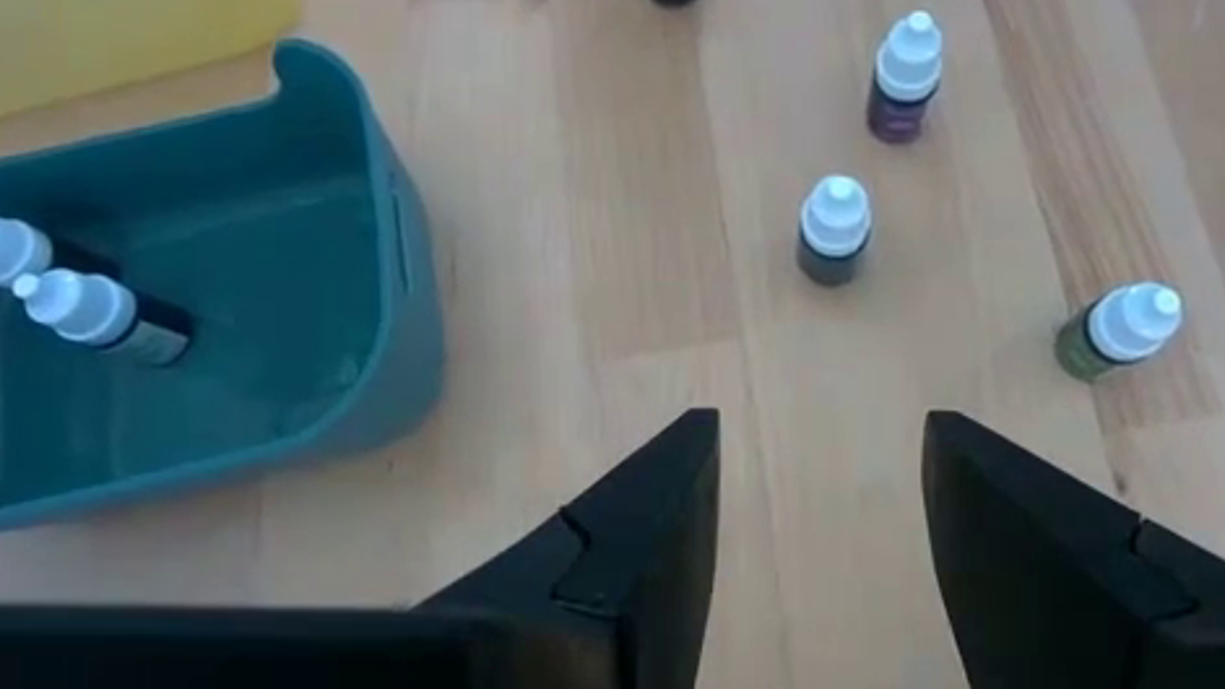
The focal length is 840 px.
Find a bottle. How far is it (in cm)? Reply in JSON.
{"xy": [105, 318], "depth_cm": 21.6}
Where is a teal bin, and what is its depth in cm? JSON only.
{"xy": [245, 204], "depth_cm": 25.6}
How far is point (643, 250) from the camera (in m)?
0.253
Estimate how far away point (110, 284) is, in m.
0.219
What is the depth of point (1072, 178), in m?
0.255
